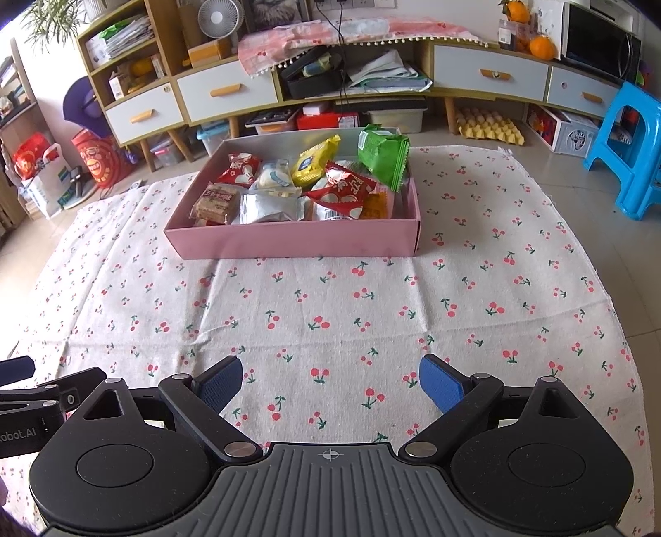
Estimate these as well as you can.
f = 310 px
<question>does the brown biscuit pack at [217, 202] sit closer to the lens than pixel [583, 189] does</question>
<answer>yes</answer>
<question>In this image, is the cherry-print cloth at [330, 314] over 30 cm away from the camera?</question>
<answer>no</answer>
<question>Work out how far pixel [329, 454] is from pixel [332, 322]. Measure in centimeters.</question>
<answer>19.2 cm</answer>
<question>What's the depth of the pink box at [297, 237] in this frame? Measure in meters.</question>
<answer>0.271 m</answer>
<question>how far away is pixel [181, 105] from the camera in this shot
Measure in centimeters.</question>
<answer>91.6 cm</answer>
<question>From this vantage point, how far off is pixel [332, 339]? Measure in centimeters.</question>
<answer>23.7 cm</answer>
